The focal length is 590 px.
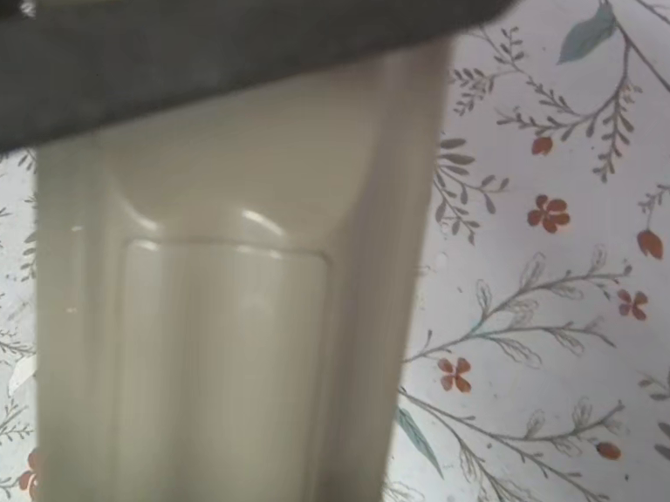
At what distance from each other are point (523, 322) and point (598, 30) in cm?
14.3

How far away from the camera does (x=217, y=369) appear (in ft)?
0.213

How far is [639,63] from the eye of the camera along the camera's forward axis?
0.305 m

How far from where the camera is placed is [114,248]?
0.061 m

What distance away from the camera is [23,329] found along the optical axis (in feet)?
0.867

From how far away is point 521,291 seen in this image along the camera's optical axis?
10.71 inches

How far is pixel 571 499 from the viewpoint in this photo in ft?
0.814

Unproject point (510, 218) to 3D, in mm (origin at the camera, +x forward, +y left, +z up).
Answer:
(282, -74, 15)

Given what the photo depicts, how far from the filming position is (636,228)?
0.280 m

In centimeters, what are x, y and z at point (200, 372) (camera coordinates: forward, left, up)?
(6.5, 1.5, -1.3)

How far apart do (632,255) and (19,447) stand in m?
0.277

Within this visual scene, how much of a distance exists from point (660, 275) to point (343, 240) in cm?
24.5

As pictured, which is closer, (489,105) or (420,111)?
(420,111)

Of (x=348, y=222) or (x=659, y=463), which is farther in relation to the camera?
(x=659, y=463)

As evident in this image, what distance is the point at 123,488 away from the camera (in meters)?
0.067

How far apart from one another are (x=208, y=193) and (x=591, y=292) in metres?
0.242
